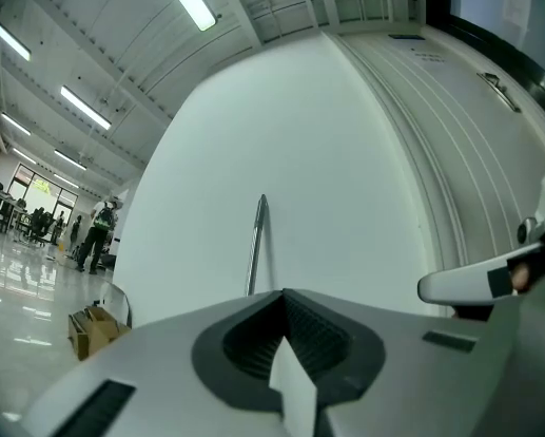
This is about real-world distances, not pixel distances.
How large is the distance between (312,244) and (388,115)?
47.5 centimetres

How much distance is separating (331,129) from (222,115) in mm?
648

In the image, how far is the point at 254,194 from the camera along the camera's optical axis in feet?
1.574

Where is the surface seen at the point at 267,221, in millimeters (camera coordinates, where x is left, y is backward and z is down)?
(14, -428, 7)

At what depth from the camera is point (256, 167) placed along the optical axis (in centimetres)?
51.8

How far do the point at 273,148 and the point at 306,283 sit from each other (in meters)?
0.435

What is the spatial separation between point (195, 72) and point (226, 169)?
2.434 m

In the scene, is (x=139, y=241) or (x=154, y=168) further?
(x=154, y=168)

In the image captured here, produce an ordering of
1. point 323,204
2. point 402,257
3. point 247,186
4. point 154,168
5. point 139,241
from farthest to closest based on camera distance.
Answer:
point 154,168, point 139,241, point 247,186, point 323,204, point 402,257

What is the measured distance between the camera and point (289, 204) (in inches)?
16.55

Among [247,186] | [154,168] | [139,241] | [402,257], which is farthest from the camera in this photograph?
[154,168]

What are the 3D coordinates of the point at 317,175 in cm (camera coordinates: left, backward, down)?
(-12.4, -41.5, -11.7)

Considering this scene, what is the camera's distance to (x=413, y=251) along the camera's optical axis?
0.856ft

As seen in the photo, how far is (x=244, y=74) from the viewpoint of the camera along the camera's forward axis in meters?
0.997

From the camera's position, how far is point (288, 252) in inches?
14.80

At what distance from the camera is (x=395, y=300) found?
0.251 m

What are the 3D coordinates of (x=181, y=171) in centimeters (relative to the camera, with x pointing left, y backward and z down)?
(45.1, -71.9, -22.8)

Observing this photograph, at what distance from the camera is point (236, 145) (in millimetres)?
612

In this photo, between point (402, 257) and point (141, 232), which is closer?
point (402, 257)

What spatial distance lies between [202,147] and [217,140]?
9.5 cm

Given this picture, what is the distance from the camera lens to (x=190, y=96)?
1343 mm

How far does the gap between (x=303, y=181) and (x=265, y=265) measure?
0.810ft

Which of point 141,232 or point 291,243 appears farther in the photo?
point 141,232
